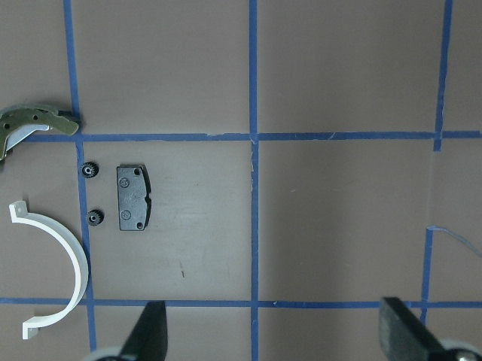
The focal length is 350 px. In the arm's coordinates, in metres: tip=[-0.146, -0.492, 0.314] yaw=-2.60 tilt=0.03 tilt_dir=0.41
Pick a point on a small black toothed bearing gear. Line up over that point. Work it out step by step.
Small black toothed bearing gear: at (96, 214)
Where the gripper would land: (260, 197)
Offset right in the image ≈ -0.227 m
Offset up in the image ≈ -0.019 m
Image right, in the arm's axes = (cos(yaw), sin(yaw)) = (cos(-2.60), sin(-2.60)) = (-0.857, -0.516)
Image up, in the arm's axes = (-sin(yaw), cos(yaw)) = (0.516, -0.857)
Move = offset right × image right + offset up × image up = -0.227 × (-0.857, -0.516) + (-0.019) × (0.516, -0.857) = (0.185, 0.133) m
Target = tip + move = (-0.146, -0.492) + (0.185, 0.133) = (0.039, -0.359) m
Length of the move = √(0.185² + 0.133²) = 0.228 m
Already lined up (within 0.02 m)? 0.228 ≥ 0.02, so no
